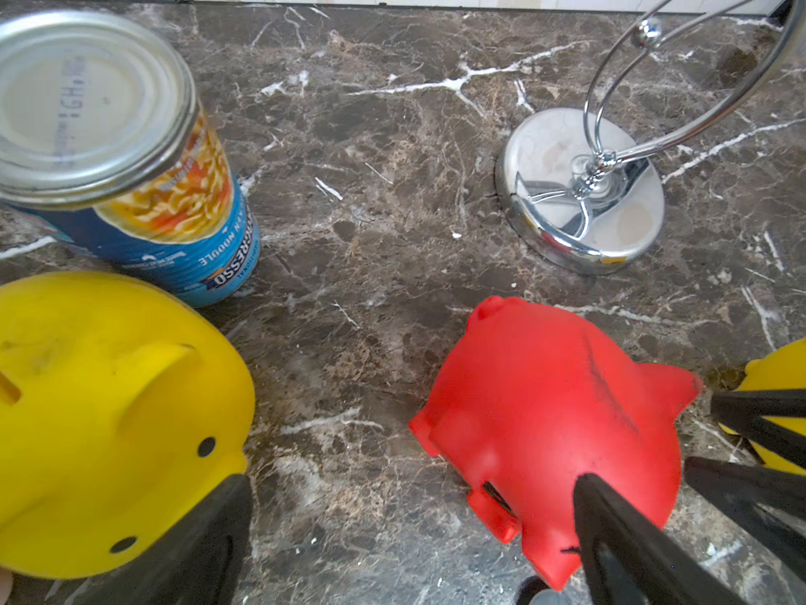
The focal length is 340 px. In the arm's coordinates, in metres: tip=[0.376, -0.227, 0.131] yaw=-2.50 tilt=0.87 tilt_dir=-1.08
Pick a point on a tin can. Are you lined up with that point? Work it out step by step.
Tin can: pixel (70, 124)
Where the gripper would land, going straight down: (376, 469)
Offset right in the picture ≈ -0.124 m
Offset up in the picture ≈ 0.114 m
Picture right, in the arm's axes = (cos(yaw), sin(yaw)) = (cos(-2.50), sin(-2.50)) = (-0.801, -0.598)
Picture up, in the arm's axes = (-sin(yaw), cos(yaw)) = (0.598, -0.801)
Move = offset right * picture right + offset up * picture up = -0.124 * (-0.801, -0.598) + 0.114 * (0.598, -0.801) = (0.167, -0.017) m
Goal = tip + move = (0.376, -0.227) + (0.167, -0.017) = (0.543, -0.244) m
Length of the move = sqrt(0.167^2 + (-0.017)^2) = 0.168 m
Lined up (within 0.02 m)? 0.168 >= 0.02, so no
